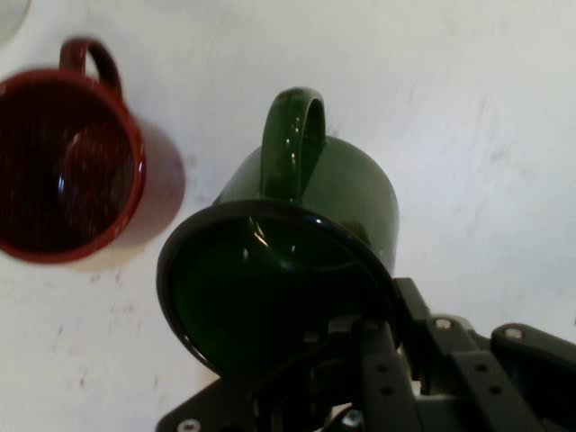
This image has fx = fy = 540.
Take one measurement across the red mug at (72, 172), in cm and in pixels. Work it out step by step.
Physical size ≈ 12.0 cm
Opposite edges: (72, 39), (72, 259)
Size in pixels = 259 - 39 = 220 px
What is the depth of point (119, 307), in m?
0.356
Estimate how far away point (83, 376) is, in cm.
35.8
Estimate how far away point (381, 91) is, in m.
0.339
